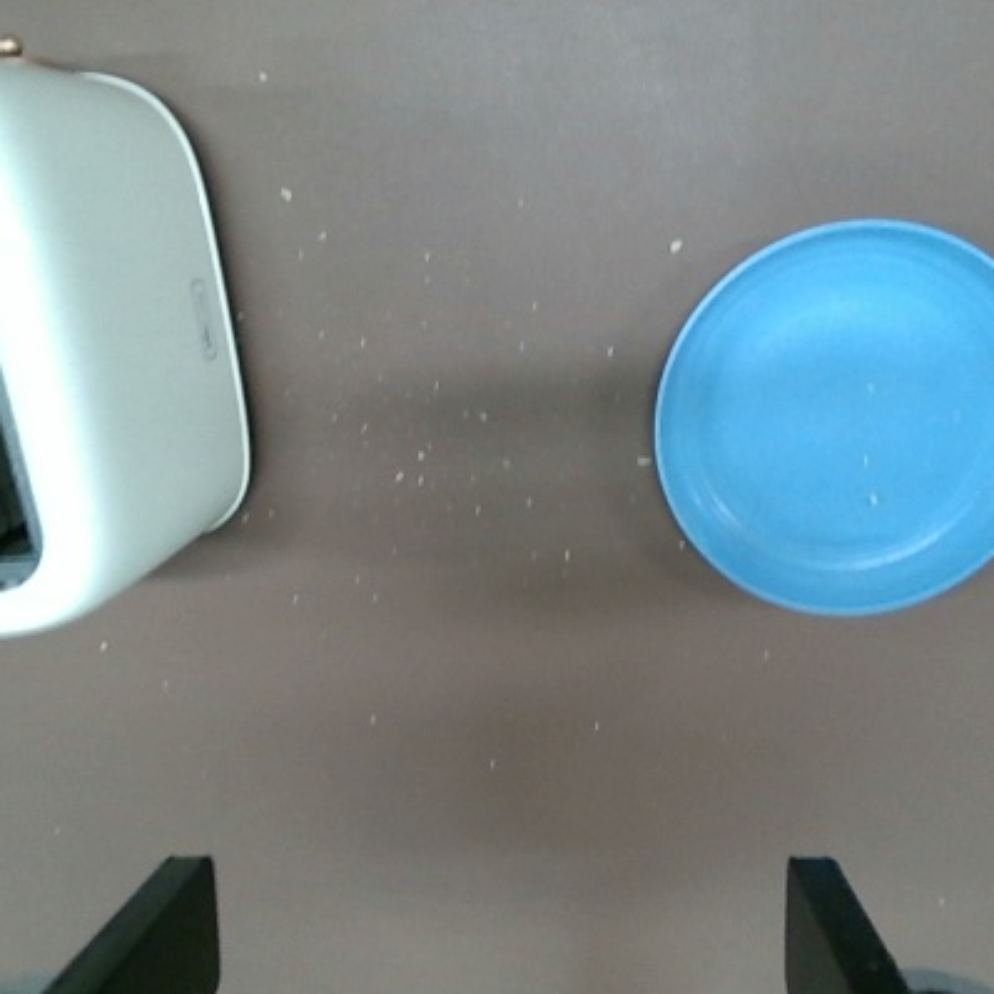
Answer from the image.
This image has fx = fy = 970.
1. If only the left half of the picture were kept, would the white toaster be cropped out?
no
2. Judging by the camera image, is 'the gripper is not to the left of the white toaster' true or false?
true
